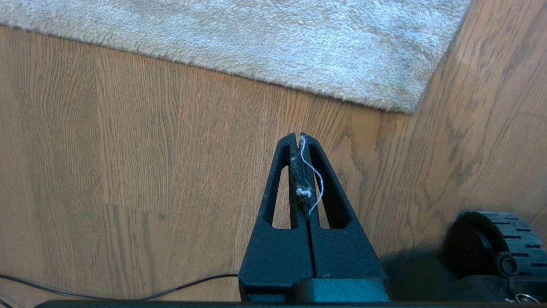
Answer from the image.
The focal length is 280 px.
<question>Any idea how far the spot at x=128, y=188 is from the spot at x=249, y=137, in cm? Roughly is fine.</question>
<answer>Approx. 25 centimeters</answer>
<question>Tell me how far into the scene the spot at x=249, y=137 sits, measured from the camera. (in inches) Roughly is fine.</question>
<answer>Approx. 18 inches</answer>
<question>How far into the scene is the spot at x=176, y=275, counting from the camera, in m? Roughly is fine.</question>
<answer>Approx. 0.59 meters</answer>
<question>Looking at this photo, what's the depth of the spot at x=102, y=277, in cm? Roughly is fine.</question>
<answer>Approx. 60 centimeters</answer>
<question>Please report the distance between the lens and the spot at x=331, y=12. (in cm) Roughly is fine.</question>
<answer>Approx. 37 centimeters</answer>
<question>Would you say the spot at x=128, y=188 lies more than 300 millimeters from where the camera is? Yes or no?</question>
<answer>Yes</answer>
